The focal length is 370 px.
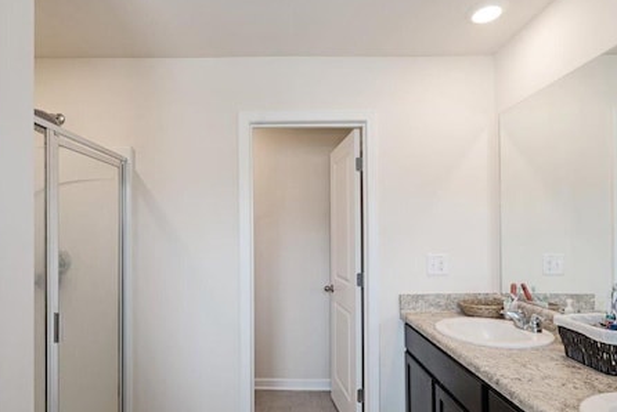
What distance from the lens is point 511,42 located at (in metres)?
2.18

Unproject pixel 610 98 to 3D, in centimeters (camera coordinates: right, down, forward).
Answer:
(115, -40, 152)

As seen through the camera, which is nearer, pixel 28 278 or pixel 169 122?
pixel 28 278

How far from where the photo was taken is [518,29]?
6.83 feet

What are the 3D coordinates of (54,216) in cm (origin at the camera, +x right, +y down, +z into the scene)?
(-107, 5, 150)

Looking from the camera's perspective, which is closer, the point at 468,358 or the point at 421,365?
the point at 468,358

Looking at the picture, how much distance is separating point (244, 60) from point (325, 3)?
687 mm

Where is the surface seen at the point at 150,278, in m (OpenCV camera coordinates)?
(-0.96, 0.44, 2.17)

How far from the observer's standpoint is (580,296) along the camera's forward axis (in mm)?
1644

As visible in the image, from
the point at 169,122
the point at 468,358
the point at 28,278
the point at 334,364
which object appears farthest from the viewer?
the point at 334,364

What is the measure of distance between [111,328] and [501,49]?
2719 millimetres

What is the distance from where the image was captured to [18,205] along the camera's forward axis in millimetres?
1055

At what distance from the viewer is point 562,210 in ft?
5.83

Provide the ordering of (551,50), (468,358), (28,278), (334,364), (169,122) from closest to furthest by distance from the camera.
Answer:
(28,278)
(468,358)
(551,50)
(169,122)
(334,364)

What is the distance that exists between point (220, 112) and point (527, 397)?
2003 millimetres

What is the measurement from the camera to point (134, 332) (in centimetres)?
213

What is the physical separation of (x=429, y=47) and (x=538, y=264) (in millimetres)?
1324

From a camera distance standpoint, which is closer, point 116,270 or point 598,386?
point 598,386

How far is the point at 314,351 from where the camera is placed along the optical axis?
318 centimetres

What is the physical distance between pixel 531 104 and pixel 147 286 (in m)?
2.33

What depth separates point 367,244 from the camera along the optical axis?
2234 millimetres

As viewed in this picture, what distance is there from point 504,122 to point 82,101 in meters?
2.48

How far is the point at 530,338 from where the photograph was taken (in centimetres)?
166
